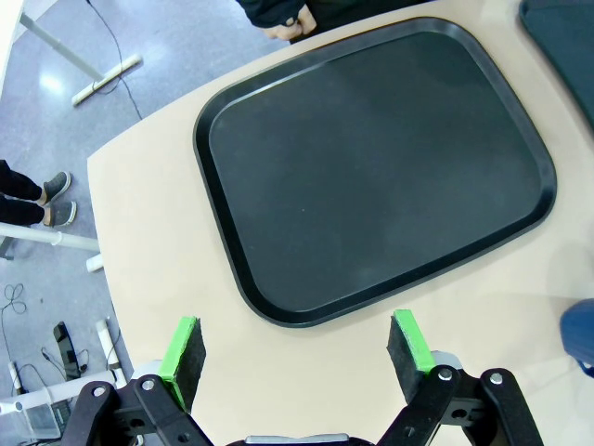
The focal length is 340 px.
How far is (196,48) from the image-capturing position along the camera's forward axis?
1.458m

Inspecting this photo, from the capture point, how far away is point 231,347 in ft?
1.039

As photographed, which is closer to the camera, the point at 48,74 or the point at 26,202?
the point at 26,202

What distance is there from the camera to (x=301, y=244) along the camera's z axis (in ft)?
1.039

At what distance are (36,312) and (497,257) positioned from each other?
2.029 m

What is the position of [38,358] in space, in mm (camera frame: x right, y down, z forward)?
(-1436, 719, 1378)

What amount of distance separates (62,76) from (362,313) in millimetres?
2380

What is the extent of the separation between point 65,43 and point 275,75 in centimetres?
246.1

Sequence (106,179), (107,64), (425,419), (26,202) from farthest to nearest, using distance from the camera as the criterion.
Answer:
(107,64), (26,202), (106,179), (425,419)

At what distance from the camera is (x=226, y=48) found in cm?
142.3

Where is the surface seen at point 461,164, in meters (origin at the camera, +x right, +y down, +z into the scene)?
(0.164, -0.063, 0.301)

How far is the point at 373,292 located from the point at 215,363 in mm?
172

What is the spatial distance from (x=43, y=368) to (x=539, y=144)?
2153 millimetres

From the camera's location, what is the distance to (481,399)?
0.283ft

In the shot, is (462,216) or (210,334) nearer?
(462,216)

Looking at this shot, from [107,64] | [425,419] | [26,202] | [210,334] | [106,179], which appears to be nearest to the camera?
[425,419]

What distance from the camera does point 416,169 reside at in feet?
1.012

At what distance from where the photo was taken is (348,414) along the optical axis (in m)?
0.287

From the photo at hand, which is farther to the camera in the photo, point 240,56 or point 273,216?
point 240,56

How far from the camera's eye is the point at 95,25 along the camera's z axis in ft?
5.556

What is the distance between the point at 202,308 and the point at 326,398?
0.499 ft

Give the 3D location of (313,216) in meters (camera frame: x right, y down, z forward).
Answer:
(0.016, -0.012, 0.319)

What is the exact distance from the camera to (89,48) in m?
1.656
